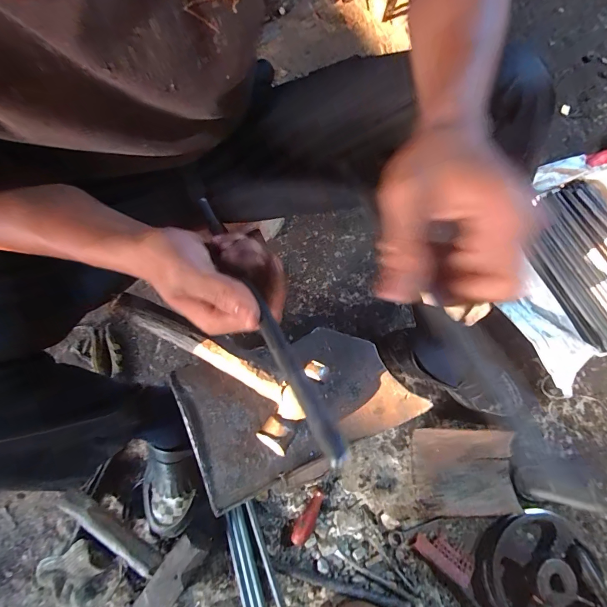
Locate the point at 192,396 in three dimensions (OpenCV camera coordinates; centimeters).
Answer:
(-14.2, 11.8, 42.3)

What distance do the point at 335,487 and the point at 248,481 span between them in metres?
0.281

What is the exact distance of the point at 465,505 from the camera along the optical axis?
586 mm

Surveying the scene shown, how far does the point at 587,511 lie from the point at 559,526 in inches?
2.57

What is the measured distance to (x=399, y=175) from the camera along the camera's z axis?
0.205 meters

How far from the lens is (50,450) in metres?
0.401

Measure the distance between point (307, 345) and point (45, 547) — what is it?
614mm

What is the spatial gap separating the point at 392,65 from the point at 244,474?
0.515 m

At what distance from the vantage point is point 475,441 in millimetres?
637

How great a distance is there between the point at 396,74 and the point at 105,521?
802 millimetres

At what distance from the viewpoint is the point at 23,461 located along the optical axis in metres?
0.383

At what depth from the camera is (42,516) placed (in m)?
0.595

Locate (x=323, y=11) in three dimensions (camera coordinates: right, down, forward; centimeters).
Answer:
(5.3, -77.9, 88.4)

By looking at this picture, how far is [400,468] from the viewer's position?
62.9cm

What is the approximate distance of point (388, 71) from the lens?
38.4cm

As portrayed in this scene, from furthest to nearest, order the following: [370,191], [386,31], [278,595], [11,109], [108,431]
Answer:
[386,31] → [278,595] → [108,431] → [370,191] → [11,109]

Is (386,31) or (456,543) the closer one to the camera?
(456,543)

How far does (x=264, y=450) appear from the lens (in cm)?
41.5

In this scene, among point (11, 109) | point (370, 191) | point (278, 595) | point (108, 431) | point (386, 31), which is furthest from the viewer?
point (386, 31)

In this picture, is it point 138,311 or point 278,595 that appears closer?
point 138,311

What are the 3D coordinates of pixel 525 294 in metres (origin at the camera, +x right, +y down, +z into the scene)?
(0.472, -0.019, 0.706)

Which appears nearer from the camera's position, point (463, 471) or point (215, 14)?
point (215, 14)

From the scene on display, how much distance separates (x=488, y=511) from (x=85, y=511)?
27.42 inches
